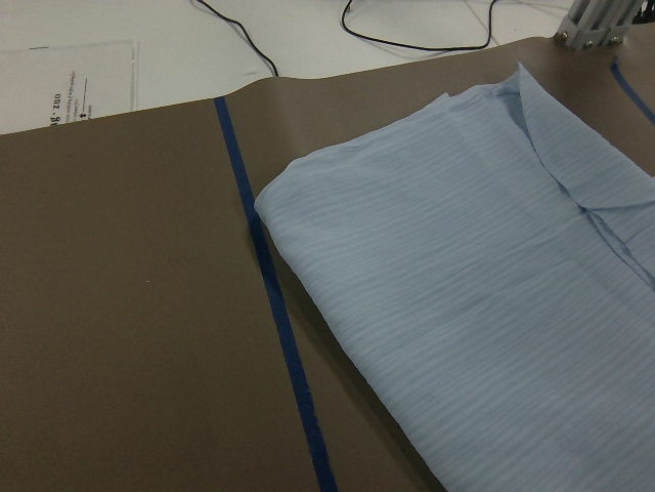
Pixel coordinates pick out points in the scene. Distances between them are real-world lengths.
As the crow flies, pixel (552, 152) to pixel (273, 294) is 28.0 cm.
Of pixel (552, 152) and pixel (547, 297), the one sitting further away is pixel (552, 152).
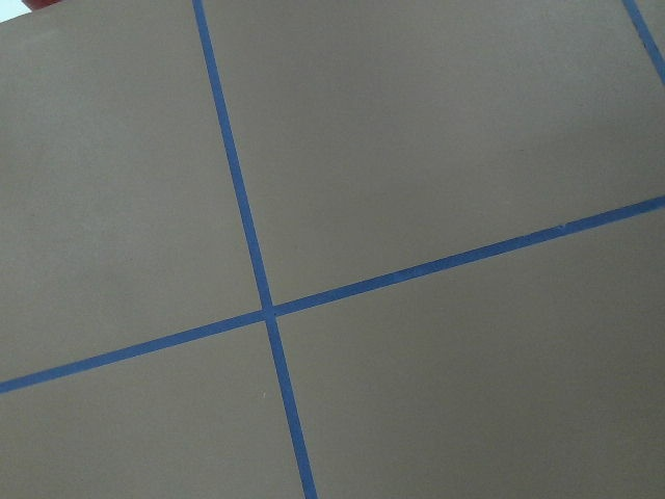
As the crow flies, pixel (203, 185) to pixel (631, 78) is 40.5 cm.
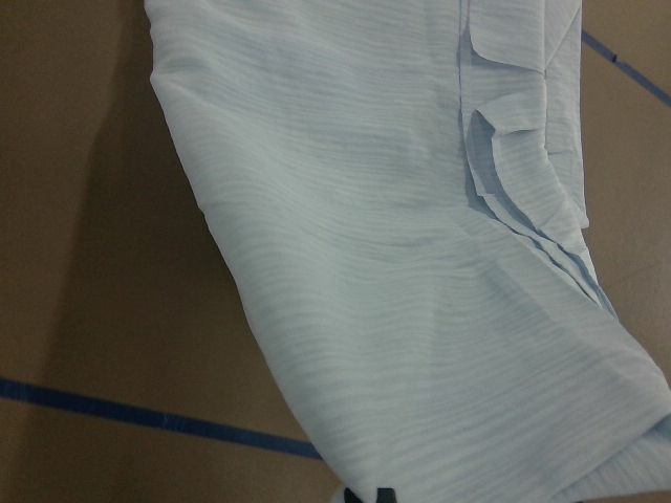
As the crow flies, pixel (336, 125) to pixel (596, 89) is 27.2 cm.
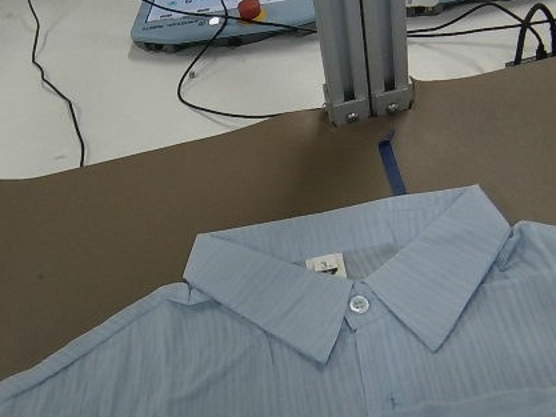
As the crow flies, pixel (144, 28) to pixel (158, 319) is 52.5 cm.
